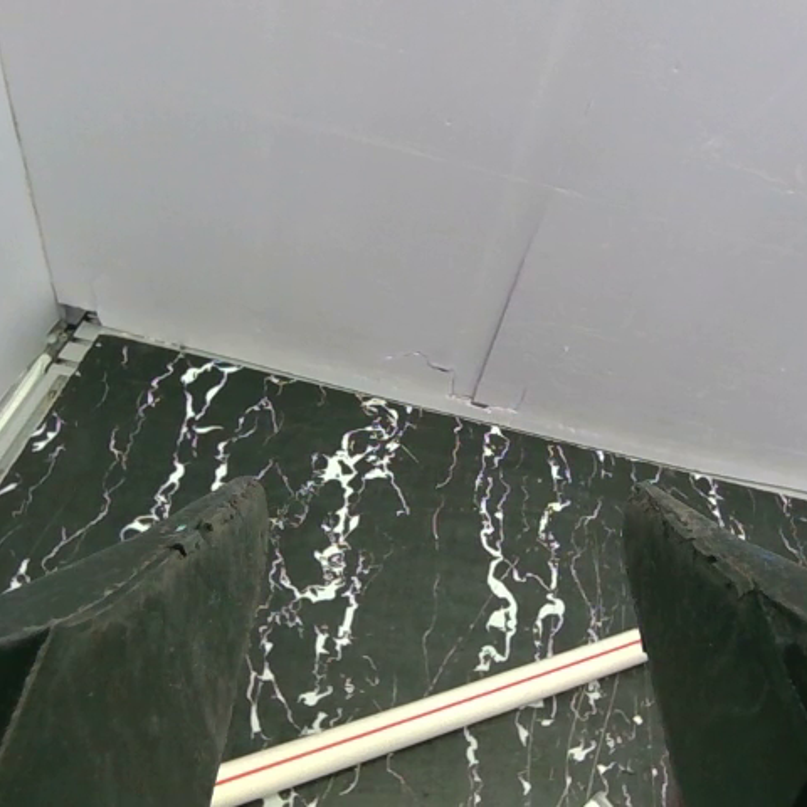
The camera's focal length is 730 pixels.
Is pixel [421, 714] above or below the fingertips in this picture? below
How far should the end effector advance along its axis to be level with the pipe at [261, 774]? 0.027 metres
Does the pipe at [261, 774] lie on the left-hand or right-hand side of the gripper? left
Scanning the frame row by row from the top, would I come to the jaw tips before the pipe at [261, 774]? yes
